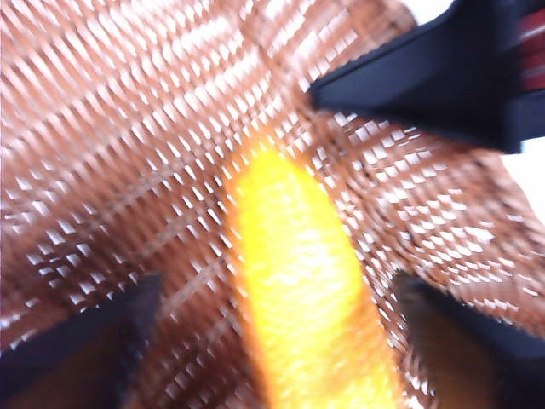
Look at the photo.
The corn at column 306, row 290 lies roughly 0.034 m from the fingertips.
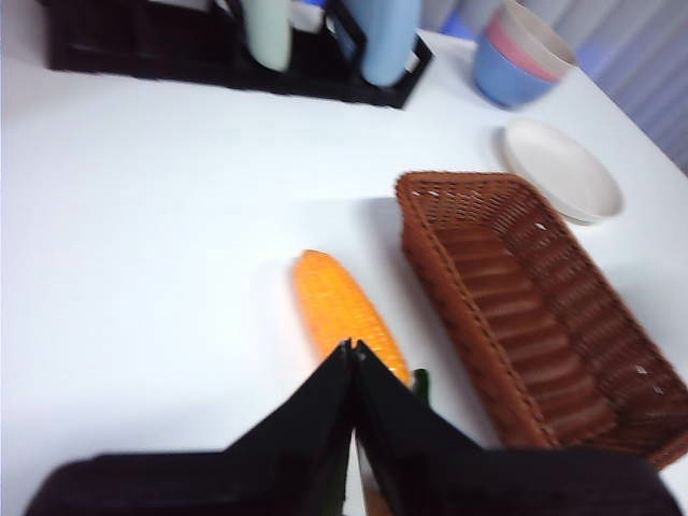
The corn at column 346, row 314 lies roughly 0.201 m from the fingertips.
